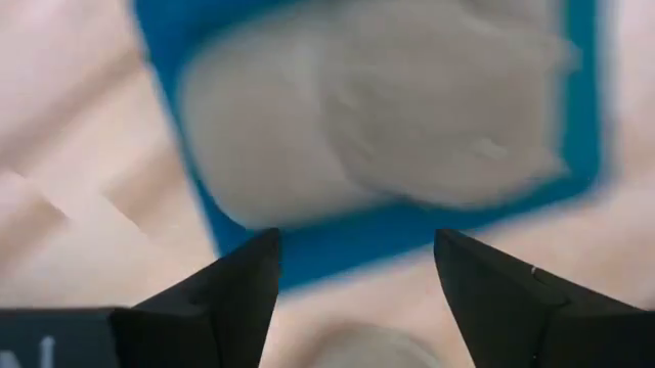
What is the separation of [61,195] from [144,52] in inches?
4.55

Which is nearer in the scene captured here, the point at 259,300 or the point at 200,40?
the point at 259,300

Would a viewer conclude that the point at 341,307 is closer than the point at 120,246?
No

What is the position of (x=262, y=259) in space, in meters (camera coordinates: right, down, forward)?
(-0.017, 0.018, 0.084)

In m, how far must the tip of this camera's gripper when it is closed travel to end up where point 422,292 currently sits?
0.210

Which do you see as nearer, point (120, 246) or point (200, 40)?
point (200, 40)

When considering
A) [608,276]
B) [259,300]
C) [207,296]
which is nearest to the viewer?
[207,296]

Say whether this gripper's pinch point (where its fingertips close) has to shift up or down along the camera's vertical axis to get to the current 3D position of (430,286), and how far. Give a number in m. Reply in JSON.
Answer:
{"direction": "down", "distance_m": 0.069}

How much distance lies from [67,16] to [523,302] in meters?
0.282

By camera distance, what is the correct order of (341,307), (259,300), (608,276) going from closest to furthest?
(259,300) → (341,307) → (608,276)

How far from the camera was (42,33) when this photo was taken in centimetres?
20.7

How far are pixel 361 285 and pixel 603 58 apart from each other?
28.0 centimetres

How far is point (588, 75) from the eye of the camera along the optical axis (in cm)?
27.5

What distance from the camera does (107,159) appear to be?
22.9 cm

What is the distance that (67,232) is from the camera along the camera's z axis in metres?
0.234

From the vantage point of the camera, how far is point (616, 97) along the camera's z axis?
0.286 metres

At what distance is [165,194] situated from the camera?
9.44 inches

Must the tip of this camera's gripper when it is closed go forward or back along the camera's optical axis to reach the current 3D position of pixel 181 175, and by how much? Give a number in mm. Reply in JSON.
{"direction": "forward", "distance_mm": 129}

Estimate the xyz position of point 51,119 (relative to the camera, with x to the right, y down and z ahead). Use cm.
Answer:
(-18.5, -4.5, 21.8)

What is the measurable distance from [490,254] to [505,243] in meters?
0.245

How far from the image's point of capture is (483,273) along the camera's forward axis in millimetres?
79

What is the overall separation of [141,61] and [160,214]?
10.6 centimetres

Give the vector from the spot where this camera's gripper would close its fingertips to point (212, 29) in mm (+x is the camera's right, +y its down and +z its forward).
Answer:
(-85, -119, 99)

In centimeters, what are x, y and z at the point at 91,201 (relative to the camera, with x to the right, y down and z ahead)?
(-16.9, 1.0, 23.3)

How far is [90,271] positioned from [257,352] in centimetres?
22.5

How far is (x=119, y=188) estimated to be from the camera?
0.234 m

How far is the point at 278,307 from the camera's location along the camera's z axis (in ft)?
0.895
